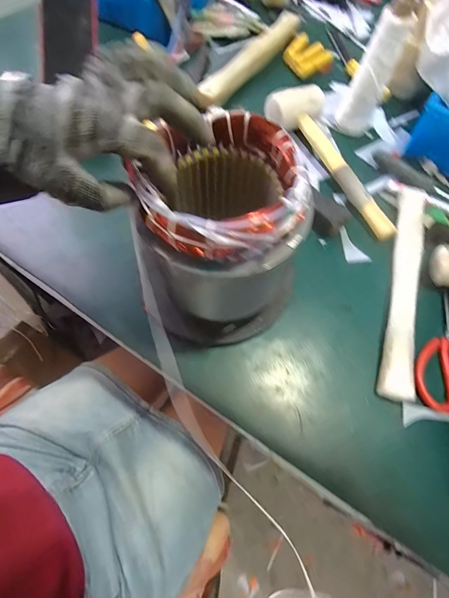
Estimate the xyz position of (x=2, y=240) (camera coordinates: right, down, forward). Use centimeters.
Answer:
(-27.8, -7.3, 37.8)

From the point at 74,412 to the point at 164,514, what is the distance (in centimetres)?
19.6

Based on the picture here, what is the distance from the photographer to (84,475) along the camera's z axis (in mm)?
413

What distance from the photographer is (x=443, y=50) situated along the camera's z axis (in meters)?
0.45

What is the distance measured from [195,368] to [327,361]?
0.516ft

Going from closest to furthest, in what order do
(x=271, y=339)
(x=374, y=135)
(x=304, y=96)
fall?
1. (x=271, y=339)
2. (x=304, y=96)
3. (x=374, y=135)

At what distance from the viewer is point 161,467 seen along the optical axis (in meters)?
0.43

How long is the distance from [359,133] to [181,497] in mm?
652

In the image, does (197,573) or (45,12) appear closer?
(197,573)

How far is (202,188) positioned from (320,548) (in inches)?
46.13

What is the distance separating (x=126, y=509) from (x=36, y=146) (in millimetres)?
422

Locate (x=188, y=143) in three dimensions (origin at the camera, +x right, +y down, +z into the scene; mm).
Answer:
(-33, -143, 278)

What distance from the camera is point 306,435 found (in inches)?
13.61

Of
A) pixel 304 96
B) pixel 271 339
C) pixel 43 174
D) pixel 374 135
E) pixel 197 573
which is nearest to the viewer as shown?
pixel 43 174

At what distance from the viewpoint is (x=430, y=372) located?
1.135 ft

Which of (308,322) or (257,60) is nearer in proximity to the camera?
(308,322)

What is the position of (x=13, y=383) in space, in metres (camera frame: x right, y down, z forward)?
(-0.382, 0.153, 0.545)

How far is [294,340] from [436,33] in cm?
50.7

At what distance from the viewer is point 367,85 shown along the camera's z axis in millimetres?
472

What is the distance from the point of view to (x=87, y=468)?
0.42 metres

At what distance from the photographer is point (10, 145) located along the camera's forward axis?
185mm

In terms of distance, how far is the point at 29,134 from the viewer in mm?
185

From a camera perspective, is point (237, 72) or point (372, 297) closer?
point (372, 297)
